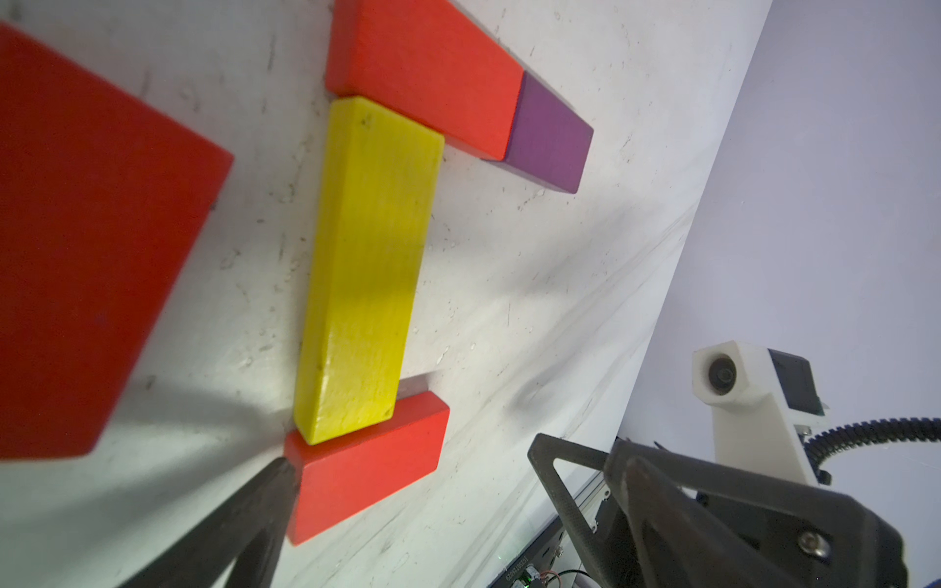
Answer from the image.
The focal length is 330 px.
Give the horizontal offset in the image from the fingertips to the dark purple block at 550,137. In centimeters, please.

4 centimeters right, more or less.

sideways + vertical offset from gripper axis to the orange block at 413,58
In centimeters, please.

Move the gripper 1 centimeter left and 10 centimeters up.

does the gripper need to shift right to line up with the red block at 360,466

nope

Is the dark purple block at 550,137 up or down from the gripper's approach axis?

It's up.

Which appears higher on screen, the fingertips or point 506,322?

Point 506,322 is higher in the image.

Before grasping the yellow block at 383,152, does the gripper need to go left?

yep

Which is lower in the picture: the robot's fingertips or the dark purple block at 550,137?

The robot's fingertips are lower in the picture.

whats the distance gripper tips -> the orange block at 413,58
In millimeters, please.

Estimated at 106 millimeters.

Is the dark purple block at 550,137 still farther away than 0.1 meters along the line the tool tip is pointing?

nope

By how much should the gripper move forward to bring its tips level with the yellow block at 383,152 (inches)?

About 1 inch.

